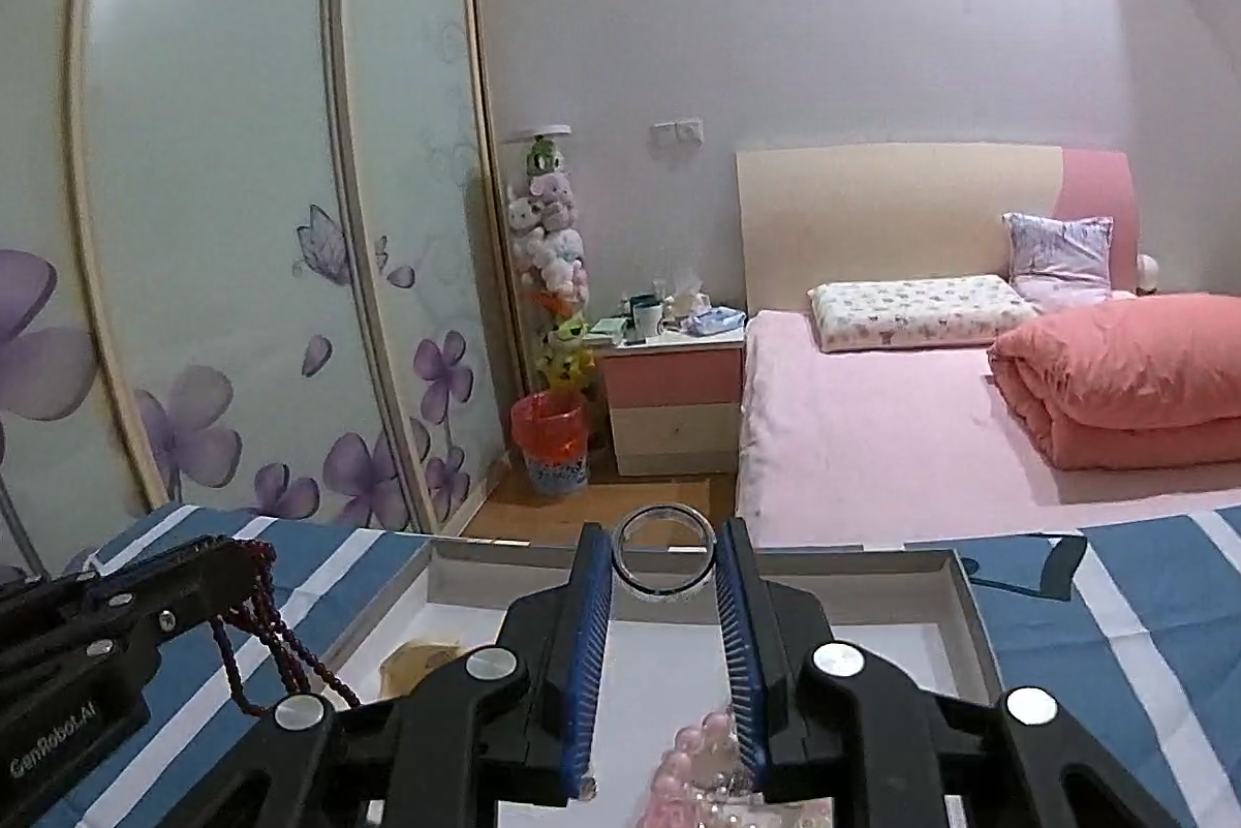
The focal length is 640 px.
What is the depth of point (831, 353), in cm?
172.8
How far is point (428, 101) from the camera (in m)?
1.756
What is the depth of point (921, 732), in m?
0.063
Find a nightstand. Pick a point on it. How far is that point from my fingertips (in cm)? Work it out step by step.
Where the fingertips would meet: pixel (669, 556), depth ~ 12.9 cm
Nightstand: pixel (674, 388), depth ~ 199.8 cm
Forward = object depth - fingertip depth = 199.8 - 12.9 = 186.9 cm
Right of the fingertips ~ 3.1 cm
Down from the fingertips ~ -1.3 cm
Straight-line distance = sqrt(forward**2 + right**2 + down**2) = sqrt(186.9**2 + 3.1**2 + (-1.3)**2) = 186.9 cm
